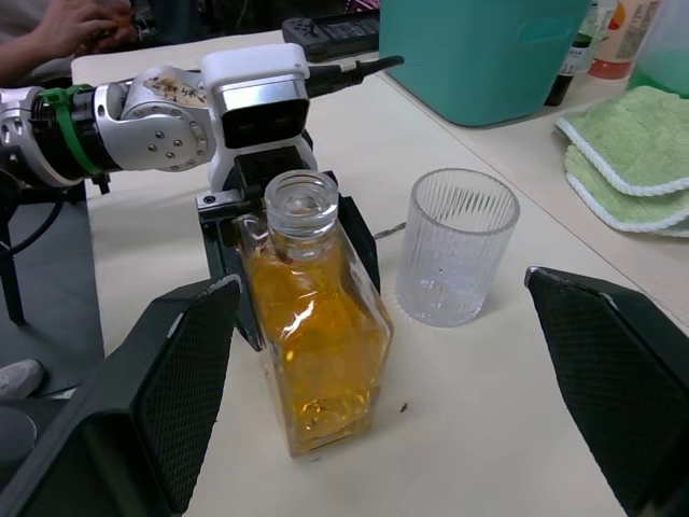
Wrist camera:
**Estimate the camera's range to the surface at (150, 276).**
13 in

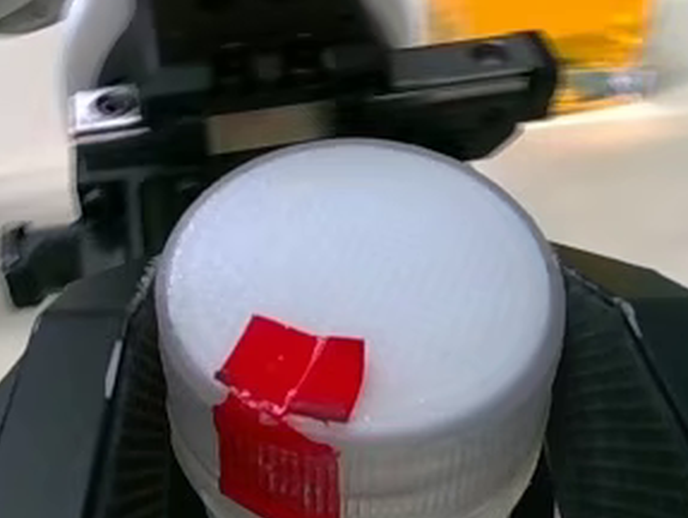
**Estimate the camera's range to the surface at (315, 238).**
3 in

